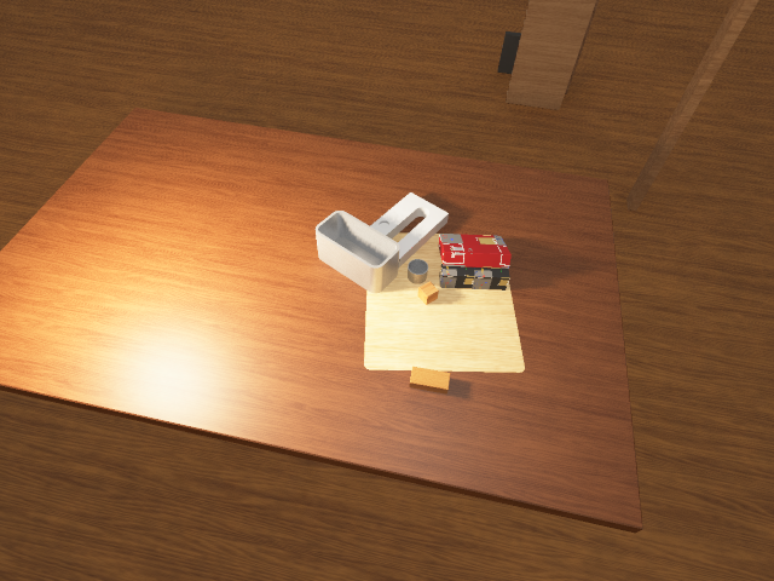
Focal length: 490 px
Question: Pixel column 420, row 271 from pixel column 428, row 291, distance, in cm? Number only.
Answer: 7

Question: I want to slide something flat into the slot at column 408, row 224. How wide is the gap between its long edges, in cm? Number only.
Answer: 3

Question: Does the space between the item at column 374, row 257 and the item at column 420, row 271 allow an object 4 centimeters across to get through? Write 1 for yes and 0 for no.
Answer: 0

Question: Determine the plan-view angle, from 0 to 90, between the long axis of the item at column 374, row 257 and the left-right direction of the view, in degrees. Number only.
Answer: 38

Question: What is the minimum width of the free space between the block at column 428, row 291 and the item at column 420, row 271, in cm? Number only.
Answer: 2

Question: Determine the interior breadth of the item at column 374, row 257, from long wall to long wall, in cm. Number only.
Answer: 7

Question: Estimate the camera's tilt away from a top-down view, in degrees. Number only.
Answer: 38

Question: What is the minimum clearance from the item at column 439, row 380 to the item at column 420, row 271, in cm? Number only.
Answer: 19

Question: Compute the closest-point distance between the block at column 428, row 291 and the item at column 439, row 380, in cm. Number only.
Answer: 15

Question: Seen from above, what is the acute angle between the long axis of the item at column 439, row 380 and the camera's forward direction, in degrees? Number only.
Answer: 81

